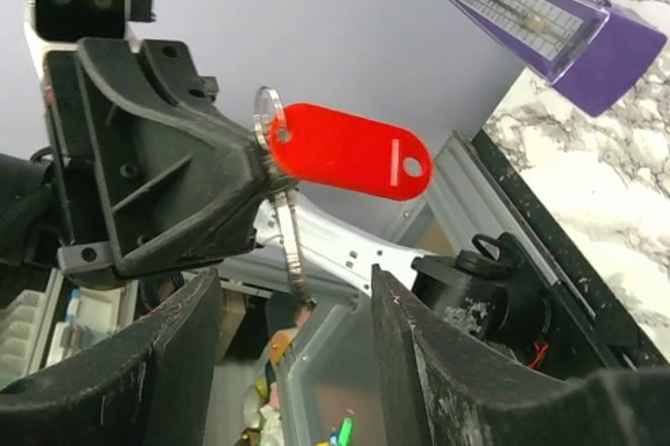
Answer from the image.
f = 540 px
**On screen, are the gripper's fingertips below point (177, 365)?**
no

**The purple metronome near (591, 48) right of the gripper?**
yes

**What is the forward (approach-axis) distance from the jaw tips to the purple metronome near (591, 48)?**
338 millimeters

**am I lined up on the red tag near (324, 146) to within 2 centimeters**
no

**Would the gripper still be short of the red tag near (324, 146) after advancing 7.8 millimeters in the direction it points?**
yes

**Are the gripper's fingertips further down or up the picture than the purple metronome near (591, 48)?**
down

